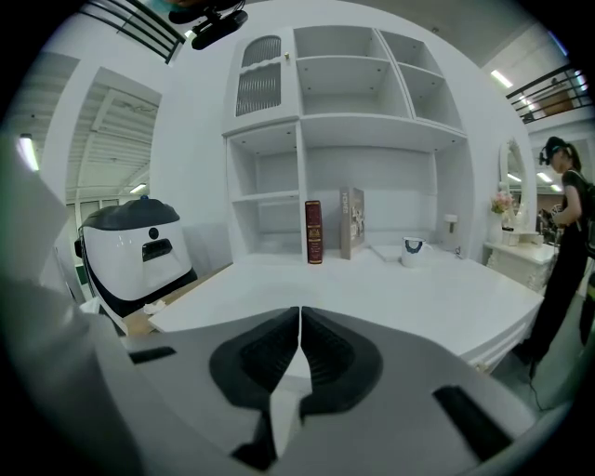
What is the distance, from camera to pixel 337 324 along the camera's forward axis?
0.076m

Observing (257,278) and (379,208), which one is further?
(379,208)

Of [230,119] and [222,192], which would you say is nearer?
[230,119]

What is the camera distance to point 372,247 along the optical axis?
637 mm

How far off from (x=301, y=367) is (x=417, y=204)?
2.778 ft

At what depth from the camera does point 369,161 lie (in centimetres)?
60.9

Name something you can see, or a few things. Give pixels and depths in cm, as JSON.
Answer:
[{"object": "cup", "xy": [411, 248], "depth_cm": 38.6}, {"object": "grey book", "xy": [350, 222], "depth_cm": 50.8}, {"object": "dark red book", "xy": [313, 231], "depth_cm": 48.5}]

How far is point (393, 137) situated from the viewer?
464mm

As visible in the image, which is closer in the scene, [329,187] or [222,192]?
[329,187]

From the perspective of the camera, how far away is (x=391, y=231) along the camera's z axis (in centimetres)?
65.2

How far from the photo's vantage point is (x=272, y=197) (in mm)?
480

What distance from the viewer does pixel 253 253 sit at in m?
0.654

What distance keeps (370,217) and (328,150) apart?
397mm

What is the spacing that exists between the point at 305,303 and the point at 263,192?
0.616 metres

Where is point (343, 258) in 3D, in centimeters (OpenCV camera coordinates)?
(17.3, 8.4, 54.4)

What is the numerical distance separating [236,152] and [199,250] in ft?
2.527

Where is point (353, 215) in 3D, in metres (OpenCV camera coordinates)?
(0.208, -0.088, 0.522)

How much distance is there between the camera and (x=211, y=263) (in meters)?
0.903
